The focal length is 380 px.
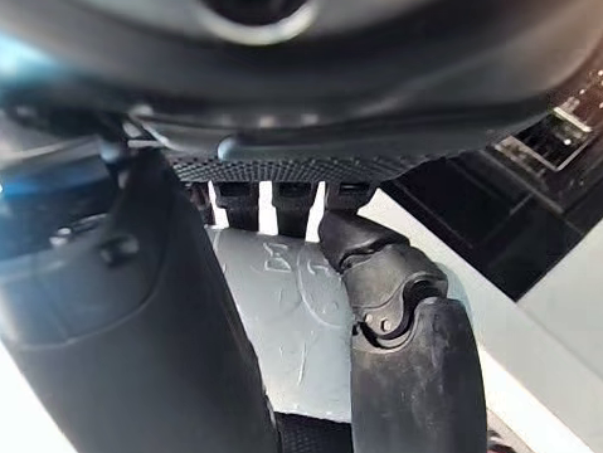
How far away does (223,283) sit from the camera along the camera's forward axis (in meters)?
0.072

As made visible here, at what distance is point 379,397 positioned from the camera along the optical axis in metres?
0.090

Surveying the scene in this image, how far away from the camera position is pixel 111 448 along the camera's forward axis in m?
0.061

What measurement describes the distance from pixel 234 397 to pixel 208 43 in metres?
0.062

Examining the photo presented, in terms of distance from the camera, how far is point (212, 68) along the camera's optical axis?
0.046 meters

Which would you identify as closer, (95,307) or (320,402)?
(95,307)

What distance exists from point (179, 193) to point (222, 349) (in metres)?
0.030

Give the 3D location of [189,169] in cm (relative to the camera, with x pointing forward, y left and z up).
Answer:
(7.5, 2.3, 1.1)

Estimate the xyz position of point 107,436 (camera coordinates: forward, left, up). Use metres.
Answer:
(0.060, 0.032, -0.035)

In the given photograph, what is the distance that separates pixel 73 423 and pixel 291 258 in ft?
0.249

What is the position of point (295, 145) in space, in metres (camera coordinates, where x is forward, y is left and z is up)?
(0.059, 0.001, 0.012)

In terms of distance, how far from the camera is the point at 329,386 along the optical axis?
10.6 cm

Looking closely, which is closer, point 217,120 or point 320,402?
point 217,120

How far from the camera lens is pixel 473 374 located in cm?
8.7

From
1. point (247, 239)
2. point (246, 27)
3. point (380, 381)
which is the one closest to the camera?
point (246, 27)

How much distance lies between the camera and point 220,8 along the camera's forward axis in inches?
1.67

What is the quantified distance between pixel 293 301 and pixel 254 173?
51mm

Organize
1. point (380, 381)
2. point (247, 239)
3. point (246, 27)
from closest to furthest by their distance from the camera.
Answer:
point (246, 27)
point (380, 381)
point (247, 239)

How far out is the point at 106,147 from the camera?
5.0 centimetres

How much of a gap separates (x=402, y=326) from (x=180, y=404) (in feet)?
0.168

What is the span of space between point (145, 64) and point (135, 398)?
5.0 cm

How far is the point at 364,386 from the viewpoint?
0.303 feet
